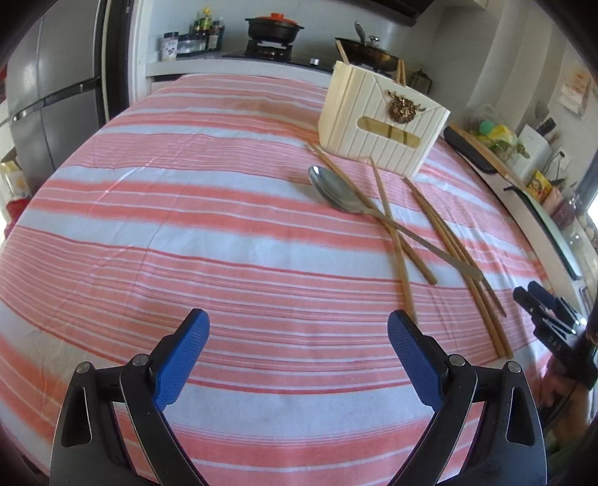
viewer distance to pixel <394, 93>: 0.21 m
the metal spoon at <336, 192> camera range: 0.21 m
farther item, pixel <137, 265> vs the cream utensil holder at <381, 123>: the cream utensil holder at <381, 123>
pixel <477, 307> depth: 0.18 m
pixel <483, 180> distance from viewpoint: 0.47 m
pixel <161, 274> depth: 0.13 m
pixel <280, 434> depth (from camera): 0.09 m
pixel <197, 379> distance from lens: 0.10 m
